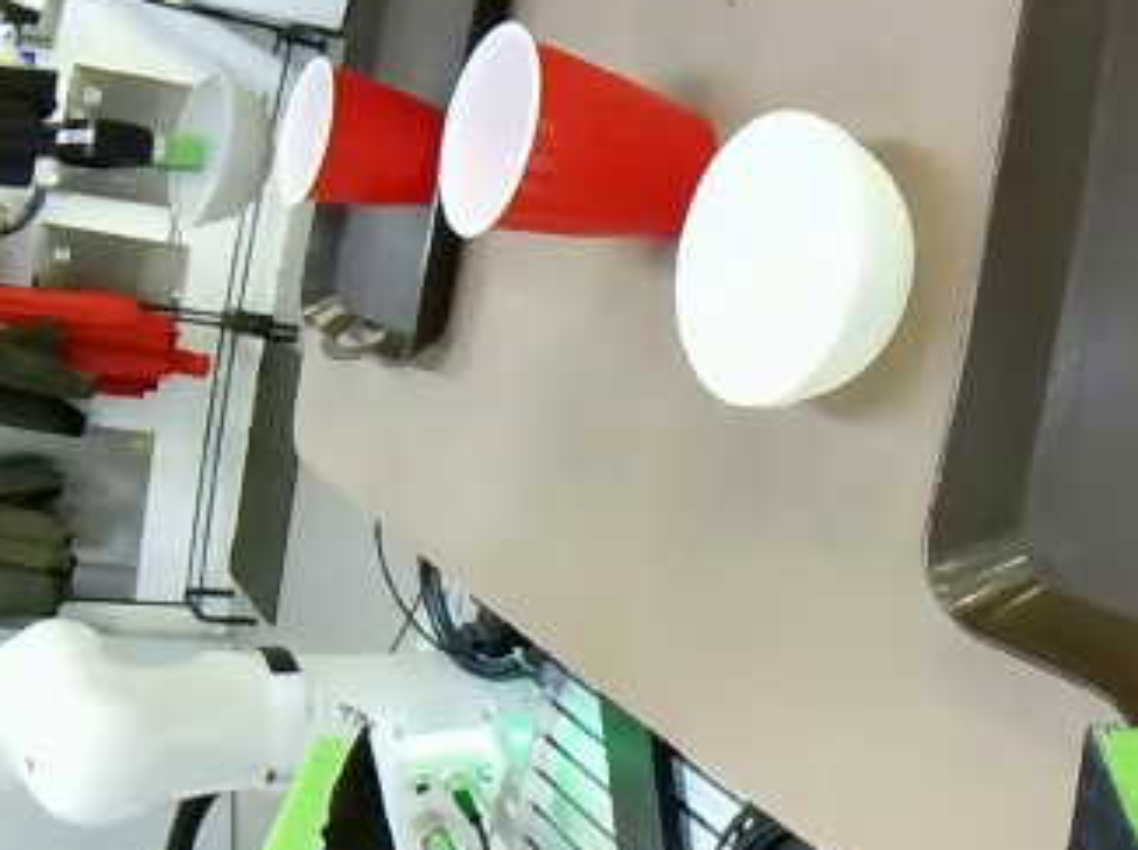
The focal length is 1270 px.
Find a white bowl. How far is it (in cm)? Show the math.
Position in the image: (793, 274)
Edge pixels: (794, 113), (794, 400)
Size in pixels = 400 − 113 = 287 px
True size ≈ 10.7 cm
Depth = focal length × true size ÷ size in pixels = 1270 × 10.7 ÷ 287 = 47.3 cm
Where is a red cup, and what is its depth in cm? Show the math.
Position in the image: (561, 145)
Edge pixels: (535, 233), (605, 72)
Size in pixels = √((605 − 535)² + (233 − 72)²) = 176 px
True size ≈ 7.7 cm
Depth = focal length × true size ÷ size in pixels = 1270 × 7.7 ÷ 176 = 55.6 cm
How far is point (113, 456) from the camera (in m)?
4.03
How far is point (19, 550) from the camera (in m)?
3.73
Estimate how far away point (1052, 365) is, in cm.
40.8
